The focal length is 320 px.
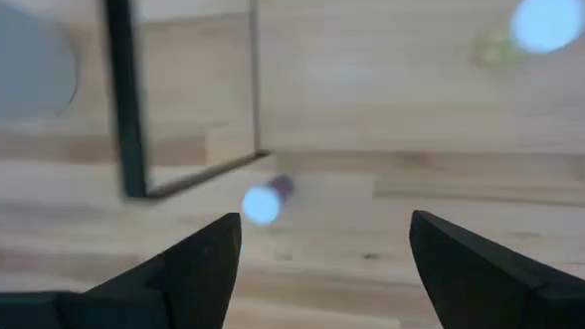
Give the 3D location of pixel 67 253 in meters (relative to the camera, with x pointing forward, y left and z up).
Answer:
(0.356, 0.251, -0.100)

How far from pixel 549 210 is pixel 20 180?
0.507 metres

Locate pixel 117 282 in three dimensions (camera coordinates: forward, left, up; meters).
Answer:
(0.062, 0.034, -0.023)

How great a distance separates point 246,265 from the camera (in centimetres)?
30.6

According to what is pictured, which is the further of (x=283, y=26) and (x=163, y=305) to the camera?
(x=283, y=26)

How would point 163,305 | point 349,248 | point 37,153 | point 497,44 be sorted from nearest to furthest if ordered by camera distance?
point 163,305 < point 497,44 < point 349,248 < point 37,153

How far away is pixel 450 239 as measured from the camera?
0.266 ft

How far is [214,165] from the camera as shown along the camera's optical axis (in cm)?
29.6

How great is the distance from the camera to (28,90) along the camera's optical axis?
296 millimetres

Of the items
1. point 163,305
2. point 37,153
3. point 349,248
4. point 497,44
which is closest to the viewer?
point 163,305

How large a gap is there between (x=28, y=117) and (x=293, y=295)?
1.075 ft

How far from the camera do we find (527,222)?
9.52 inches

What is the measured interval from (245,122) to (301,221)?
0.100 meters

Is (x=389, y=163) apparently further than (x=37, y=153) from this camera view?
No

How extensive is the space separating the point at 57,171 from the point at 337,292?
313mm

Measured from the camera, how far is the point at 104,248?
0.343 m

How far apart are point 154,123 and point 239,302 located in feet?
0.625

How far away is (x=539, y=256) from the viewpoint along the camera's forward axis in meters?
0.245

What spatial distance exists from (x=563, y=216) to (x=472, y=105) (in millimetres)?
110

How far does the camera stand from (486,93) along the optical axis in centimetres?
22.4

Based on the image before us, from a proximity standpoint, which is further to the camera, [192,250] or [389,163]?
[389,163]

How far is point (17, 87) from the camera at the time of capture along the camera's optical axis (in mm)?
291

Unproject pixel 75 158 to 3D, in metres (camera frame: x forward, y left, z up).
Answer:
(0.331, 0.224, 0.006)
